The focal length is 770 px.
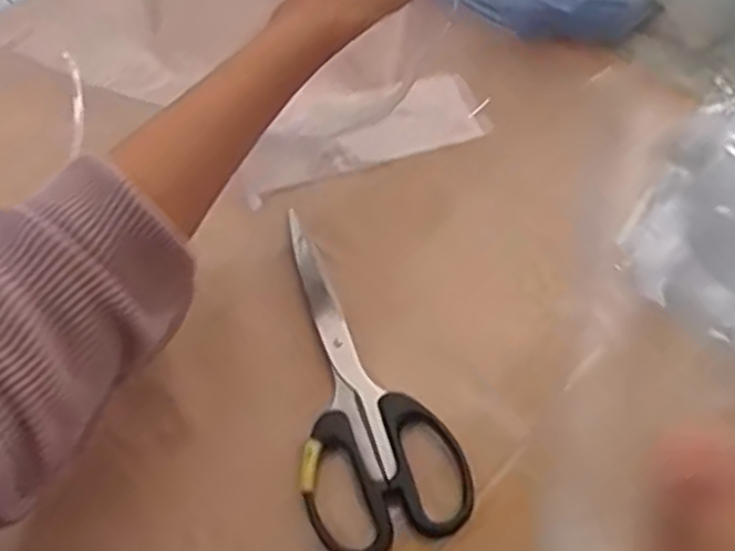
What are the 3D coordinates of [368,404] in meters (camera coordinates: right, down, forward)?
(0.000, 0.062, 0.366)

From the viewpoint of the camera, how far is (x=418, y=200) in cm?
44.4

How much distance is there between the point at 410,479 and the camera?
34.5 centimetres

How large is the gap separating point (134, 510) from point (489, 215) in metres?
0.24

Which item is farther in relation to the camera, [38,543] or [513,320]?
[513,320]

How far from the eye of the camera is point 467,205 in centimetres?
44.0

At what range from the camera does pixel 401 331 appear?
0.40 m

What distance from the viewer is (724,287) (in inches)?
15.39

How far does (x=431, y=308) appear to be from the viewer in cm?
40.3

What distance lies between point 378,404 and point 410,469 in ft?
0.12

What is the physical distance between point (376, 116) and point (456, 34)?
0.09 meters

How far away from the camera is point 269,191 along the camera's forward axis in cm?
44.4

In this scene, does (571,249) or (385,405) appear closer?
(385,405)

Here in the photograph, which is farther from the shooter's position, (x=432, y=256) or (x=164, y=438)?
(x=432, y=256)

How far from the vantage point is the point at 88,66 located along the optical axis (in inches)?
20.59

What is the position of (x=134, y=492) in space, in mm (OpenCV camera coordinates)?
(-106, 99, 344)

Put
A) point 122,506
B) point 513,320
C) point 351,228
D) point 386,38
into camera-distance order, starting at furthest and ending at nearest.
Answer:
point 386,38 > point 351,228 > point 513,320 > point 122,506

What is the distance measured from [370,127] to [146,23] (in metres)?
0.18

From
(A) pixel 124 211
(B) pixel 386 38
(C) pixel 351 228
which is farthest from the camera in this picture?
(B) pixel 386 38

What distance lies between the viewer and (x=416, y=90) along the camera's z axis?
50.7 centimetres

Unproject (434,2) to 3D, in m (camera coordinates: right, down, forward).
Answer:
(0.044, -0.182, 0.516)

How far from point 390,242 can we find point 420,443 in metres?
0.12

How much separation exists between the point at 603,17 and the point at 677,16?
78 millimetres
